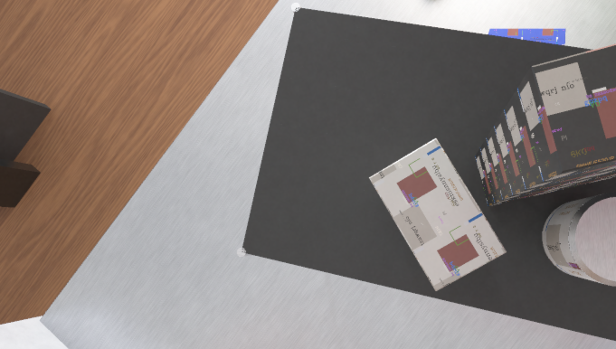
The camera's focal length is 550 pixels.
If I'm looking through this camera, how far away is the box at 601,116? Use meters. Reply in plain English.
0.251 m from the camera.
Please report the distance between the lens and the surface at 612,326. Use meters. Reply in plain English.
About 0.513 m from the camera.
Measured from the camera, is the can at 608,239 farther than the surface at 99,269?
No
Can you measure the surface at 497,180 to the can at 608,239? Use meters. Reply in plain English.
0.095 m or so.
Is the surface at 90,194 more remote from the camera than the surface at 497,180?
Yes
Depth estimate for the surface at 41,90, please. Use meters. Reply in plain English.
Close to 2.157 m.
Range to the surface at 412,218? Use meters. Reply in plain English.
Somewhere near 0.398 m.
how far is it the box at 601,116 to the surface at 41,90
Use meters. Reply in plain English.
approx 2.249 m
